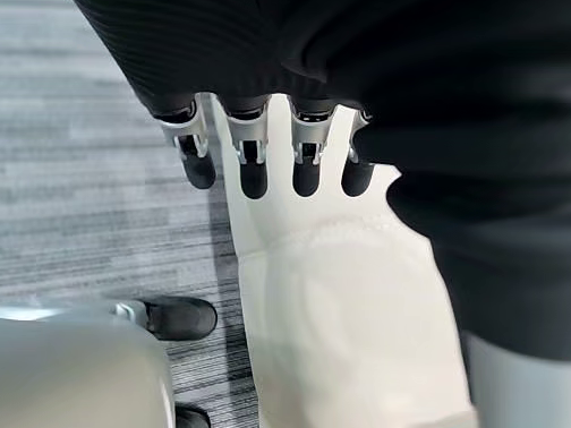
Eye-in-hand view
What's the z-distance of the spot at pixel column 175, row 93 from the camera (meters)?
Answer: It's 0.100 metres away.
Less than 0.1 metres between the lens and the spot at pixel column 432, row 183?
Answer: Yes.
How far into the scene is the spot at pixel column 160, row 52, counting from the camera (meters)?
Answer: The spot at pixel column 160, row 52 sits about 0.082 metres away.
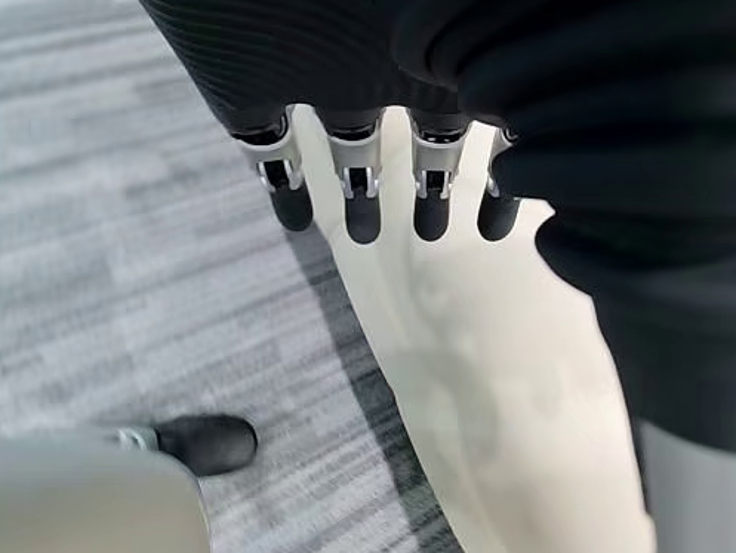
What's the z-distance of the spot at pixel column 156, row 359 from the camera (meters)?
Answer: It's 0.558 metres away.
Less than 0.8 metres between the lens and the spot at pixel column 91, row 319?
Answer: Yes.
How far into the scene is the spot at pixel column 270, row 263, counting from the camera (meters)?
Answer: The spot at pixel column 270, row 263 sits about 0.605 metres away.
